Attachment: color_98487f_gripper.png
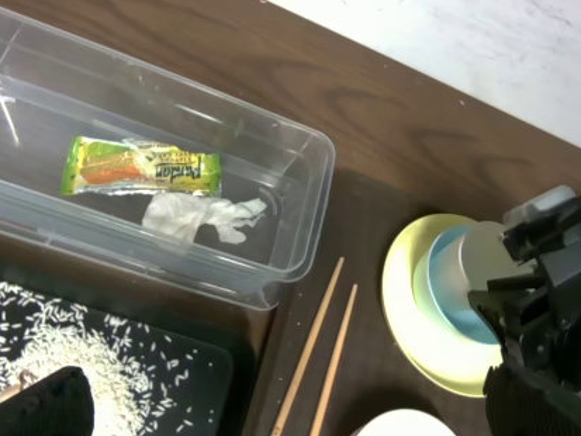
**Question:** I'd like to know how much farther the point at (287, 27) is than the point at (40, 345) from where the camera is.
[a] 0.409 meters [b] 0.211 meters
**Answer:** b

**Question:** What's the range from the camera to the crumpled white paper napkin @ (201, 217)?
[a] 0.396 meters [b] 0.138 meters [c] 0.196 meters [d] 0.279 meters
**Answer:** a

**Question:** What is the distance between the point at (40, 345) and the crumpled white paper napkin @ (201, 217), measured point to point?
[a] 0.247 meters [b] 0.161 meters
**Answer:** b

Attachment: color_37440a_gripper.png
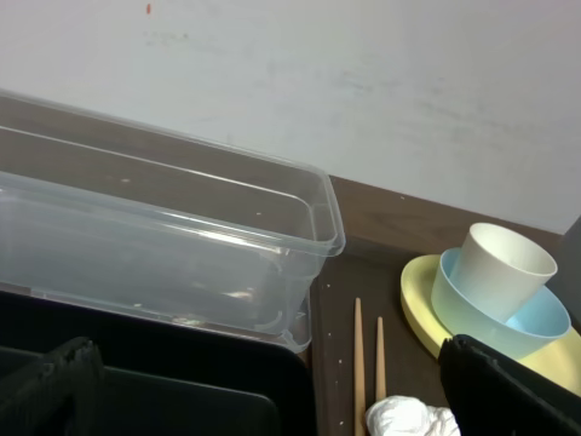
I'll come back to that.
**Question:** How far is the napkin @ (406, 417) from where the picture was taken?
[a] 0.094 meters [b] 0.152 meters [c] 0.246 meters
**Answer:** c

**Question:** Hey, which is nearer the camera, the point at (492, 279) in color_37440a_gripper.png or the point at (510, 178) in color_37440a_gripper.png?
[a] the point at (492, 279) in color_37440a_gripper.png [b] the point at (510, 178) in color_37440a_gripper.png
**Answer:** a

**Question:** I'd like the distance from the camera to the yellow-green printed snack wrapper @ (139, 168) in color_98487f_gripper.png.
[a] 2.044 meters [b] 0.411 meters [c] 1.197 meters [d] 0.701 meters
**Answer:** b

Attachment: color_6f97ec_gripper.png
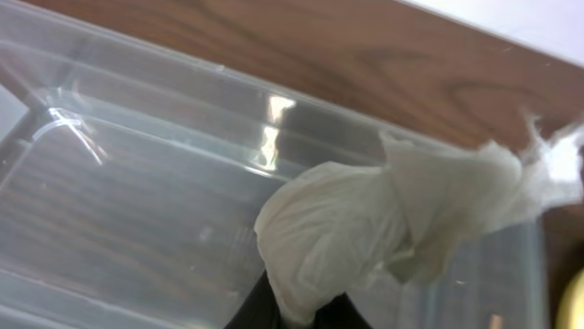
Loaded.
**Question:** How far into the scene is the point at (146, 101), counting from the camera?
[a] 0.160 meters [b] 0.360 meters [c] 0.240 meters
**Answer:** c

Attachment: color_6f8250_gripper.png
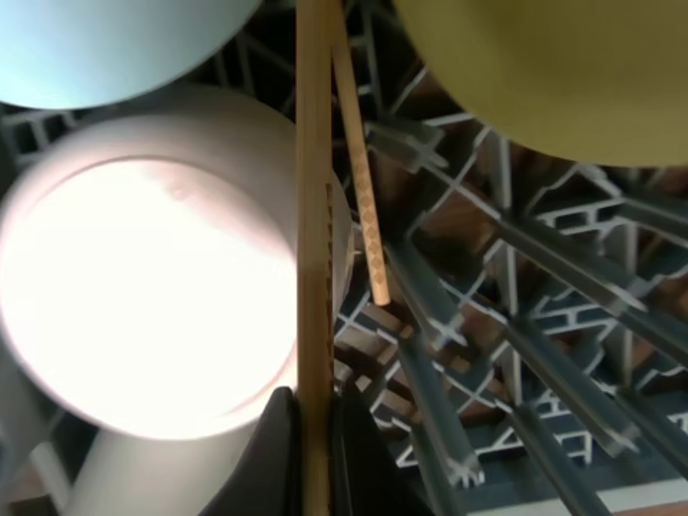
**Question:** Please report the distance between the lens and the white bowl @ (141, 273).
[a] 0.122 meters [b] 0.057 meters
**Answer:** a

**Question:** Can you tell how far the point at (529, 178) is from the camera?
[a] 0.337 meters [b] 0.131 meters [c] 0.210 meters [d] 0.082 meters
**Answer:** c

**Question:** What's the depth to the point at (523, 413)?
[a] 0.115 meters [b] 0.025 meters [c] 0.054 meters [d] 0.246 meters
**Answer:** d

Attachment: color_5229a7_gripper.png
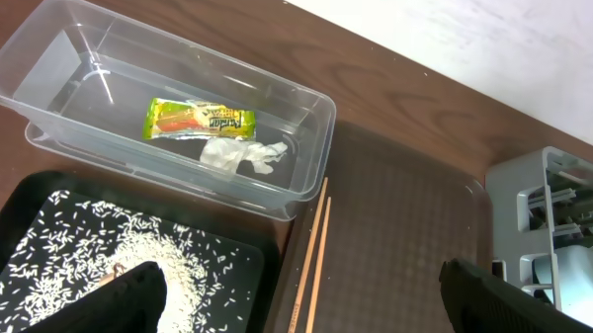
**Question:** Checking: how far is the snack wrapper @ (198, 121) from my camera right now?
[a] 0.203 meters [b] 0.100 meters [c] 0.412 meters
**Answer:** c

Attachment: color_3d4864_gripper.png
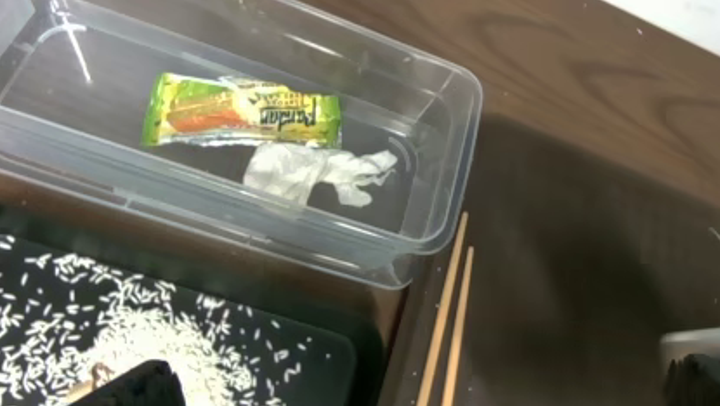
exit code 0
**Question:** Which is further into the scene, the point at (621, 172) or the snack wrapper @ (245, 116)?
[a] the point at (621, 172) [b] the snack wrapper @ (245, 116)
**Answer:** a

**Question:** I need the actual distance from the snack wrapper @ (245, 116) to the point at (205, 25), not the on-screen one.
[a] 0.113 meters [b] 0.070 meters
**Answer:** b

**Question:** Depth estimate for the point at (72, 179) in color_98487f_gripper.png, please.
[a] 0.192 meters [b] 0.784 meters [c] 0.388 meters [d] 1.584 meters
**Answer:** c

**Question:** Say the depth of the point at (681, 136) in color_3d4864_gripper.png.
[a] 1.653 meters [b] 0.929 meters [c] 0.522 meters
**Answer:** c

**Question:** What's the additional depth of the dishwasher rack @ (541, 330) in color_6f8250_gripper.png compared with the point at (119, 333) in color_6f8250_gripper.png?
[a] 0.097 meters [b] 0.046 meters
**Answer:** a

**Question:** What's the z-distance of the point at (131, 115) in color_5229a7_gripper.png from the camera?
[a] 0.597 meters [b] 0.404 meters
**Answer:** b

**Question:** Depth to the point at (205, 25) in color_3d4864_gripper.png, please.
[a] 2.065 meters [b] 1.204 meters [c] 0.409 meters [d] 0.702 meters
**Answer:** c

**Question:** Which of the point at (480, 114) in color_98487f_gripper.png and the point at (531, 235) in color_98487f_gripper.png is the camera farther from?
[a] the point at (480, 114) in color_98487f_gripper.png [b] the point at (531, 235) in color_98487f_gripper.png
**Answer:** a

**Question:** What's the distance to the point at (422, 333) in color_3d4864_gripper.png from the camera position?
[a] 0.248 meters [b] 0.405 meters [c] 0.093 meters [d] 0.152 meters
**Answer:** b

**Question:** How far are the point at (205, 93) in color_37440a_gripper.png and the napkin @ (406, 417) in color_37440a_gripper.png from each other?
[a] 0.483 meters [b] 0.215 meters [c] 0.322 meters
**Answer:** a

